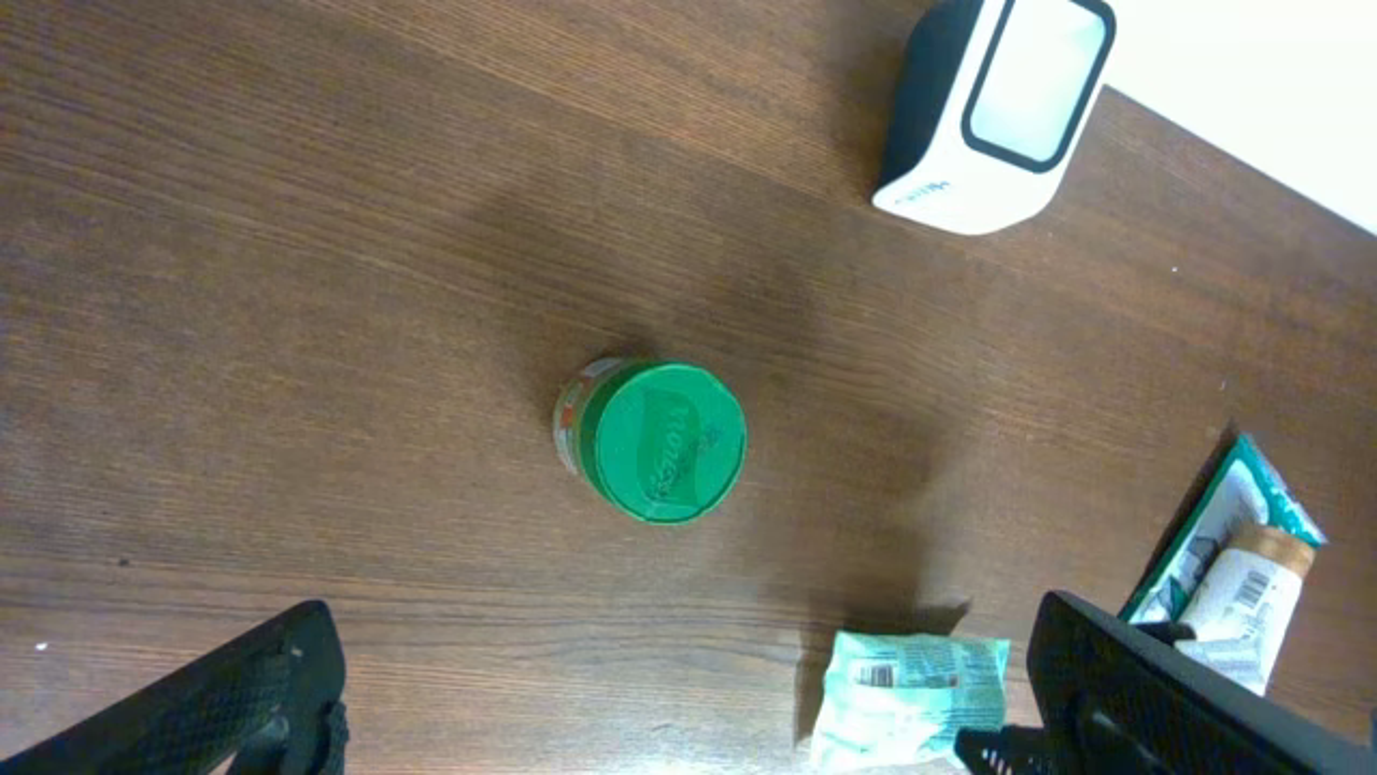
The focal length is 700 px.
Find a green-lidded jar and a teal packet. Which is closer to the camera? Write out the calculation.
Green-lidded jar: pixel (648, 412), depth ≈ 27.6 cm
Teal packet: pixel (1244, 496), depth ≈ 54.3 cm
Comparison: 27.6 < 54.3
Closer: green-lidded jar
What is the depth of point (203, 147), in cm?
28.2
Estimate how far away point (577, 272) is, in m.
0.34
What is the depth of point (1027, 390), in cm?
46.7
